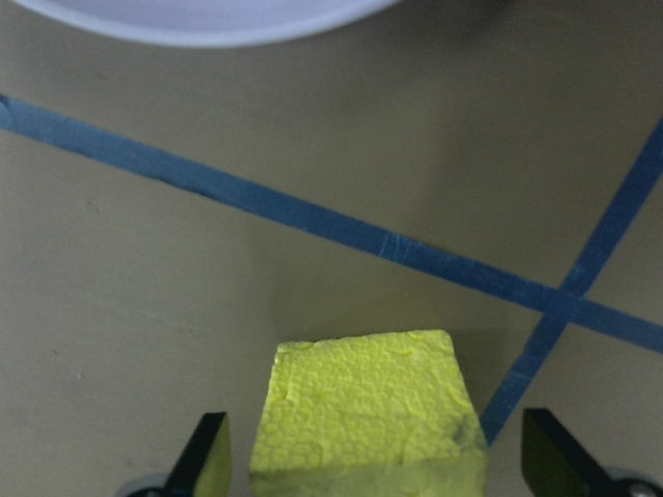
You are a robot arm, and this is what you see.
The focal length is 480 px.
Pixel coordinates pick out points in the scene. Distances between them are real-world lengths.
Input: need distance the spot at pixel (x=176, y=157) to the spot at pixel (x=460, y=256)
Answer in a sentence.
Output: The spot at pixel (x=176, y=157) and the spot at pixel (x=460, y=256) are 0.096 m apart.
Input: Tell me the distance from the viewpoint to the spot at pixel (x=112, y=194). Answer in a sentence.
Output: From the lens, the spot at pixel (x=112, y=194) is about 0.151 m away.
Input: From this vantage point, how far off is the spot at pixel (x=110, y=293)? Answer in a sentence.
Output: The photo places the spot at pixel (x=110, y=293) at a depth of 0.164 m.
Input: depth of the spot at pixel (x=13, y=69)
Answer in a sentence.
Output: Looking through the camera, the spot at pixel (x=13, y=69) is about 0.138 m away.
Input: Camera-to-spot at pixel (x=347, y=395) range? Answer in a sentence.
Output: In this image, the depth of the spot at pixel (x=347, y=395) is roughly 0.140 m.
Input: What's the straight distance from the spot at pixel (x=347, y=395) over to the spot at pixel (x=636, y=409)? Answer in a sentence.
Output: The estimated distance from the spot at pixel (x=636, y=409) to the spot at pixel (x=347, y=395) is 0.120 m.
Input: How far is the spot at pixel (x=636, y=409) from where the picture was taken? Answer in a sentence.
Output: The spot at pixel (x=636, y=409) has a depth from the camera of 0.181 m.
